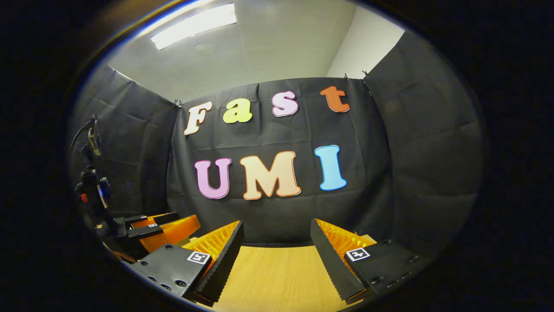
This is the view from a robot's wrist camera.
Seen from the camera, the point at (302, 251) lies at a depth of 66 cm.
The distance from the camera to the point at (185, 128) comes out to 118 cm.
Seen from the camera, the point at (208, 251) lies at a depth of 8 cm.
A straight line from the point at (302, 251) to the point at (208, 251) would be 77 cm long.
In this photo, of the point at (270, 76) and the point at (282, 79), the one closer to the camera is the point at (282, 79).
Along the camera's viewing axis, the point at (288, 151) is 91 cm out.
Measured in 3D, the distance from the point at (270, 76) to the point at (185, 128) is 199 cm.
